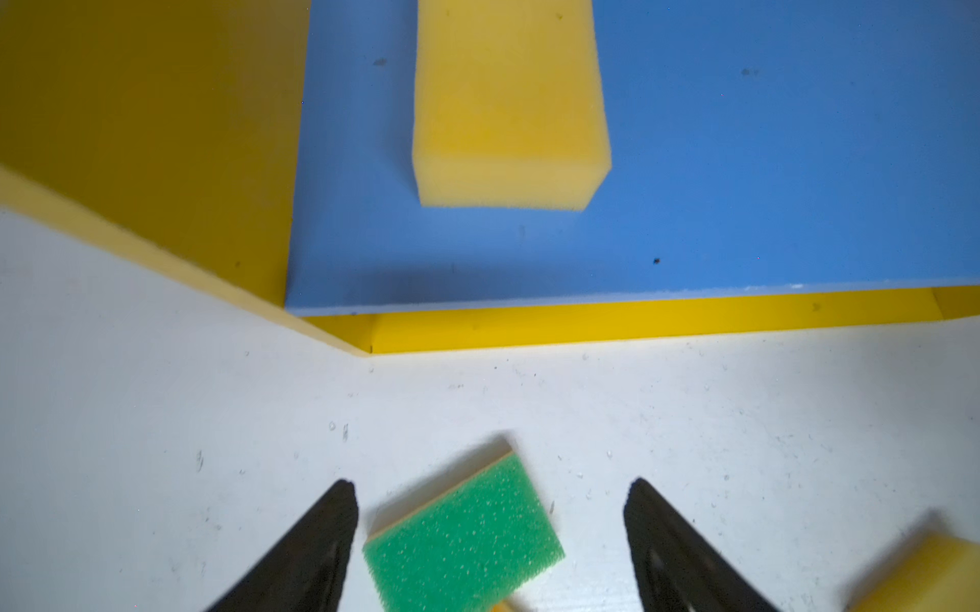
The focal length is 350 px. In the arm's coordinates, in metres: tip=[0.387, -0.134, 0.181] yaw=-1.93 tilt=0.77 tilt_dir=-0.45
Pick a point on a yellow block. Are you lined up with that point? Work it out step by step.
Yellow block: pixel (508, 105)
Going straight down, the gripper lands at: (465, 443)
Offset right in the picture ≈ 0.008 m
Offset up in the picture ≈ 0.121 m
Picture right, in the arm's axes = (cos(yaw), sin(yaw)) = (cos(-1.93), sin(-1.93)) = (-0.352, -0.936)
Picture up, in the arm's axes = (-sin(yaw), cos(yaw)) = (0.936, -0.352)
Move = offset right · picture right + offset up · picture up = 0.008 · (-0.352, -0.936) + 0.121 · (0.936, -0.352) = (0.110, -0.050) m
New position = tip + move = (0.387, -0.134) + (0.110, -0.050) = (0.497, -0.184) m
Distance to move = √(0.110² + (-0.050)²) = 0.121 m
Lined up (within 0.02 m)? 0.121 ≥ 0.02, so no
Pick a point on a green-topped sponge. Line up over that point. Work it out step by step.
Green-topped sponge: pixel (467, 535)
Going straight down, the gripper lands at: (465, 443)
Offset right in the picture ≈ 0.001 m
Offset up in the picture ≈ -0.051 m
Picture right, in the arm's axes = (cos(yaw), sin(yaw)) = (cos(-1.93), sin(-1.93)) = (-0.352, -0.936)
Picture up, in the arm's axes = (-sin(yaw), cos(yaw)) = (0.936, -0.352)
Move = offset right · picture right + offset up · picture up = 0.001 · (-0.352, -0.936) + (-0.051) · (0.936, -0.352) = (-0.048, 0.017) m
New position = tip + move = (0.387, -0.134) + (-0.048, 0.017) = (0.339, -0.117) m
Distance to move = √((-0.048)² + 0.017²) = 0.051 m
Lined up to begin with (within 0.02 m)? 0.051 ≥ 0.02, so no
